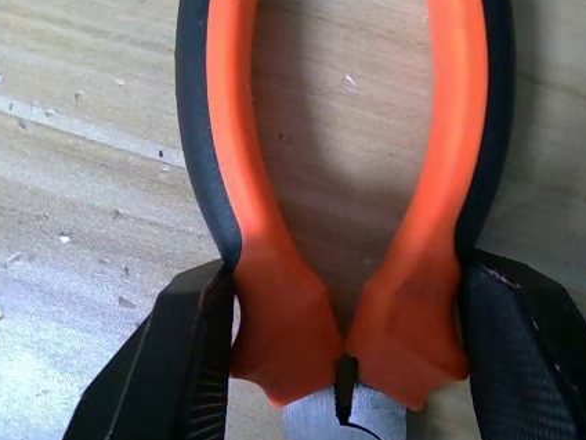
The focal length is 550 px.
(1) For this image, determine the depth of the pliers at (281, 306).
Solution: Judging by eye, the pliers at (281, 306) are 8.9cm from the camera.
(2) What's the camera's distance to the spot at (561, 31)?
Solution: In this image, the depth of the spot at (561, 31) is roughly 10.7cm.
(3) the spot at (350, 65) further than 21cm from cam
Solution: No.
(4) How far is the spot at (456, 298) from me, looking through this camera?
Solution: The spot at (456, 298) sits 8.9cm from the camera.
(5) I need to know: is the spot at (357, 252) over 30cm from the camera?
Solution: No.
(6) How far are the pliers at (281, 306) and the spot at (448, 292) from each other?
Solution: The real-world distance between the pliers at (281, 306) and the spot at (448, 292) is approximately 2.7cm.
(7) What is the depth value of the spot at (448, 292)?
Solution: The photo places the spot at (448, 292) at a depth of 8.8cm.
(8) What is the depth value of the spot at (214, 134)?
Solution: The spot at (214, 134) is at a depth of 8.9cm.
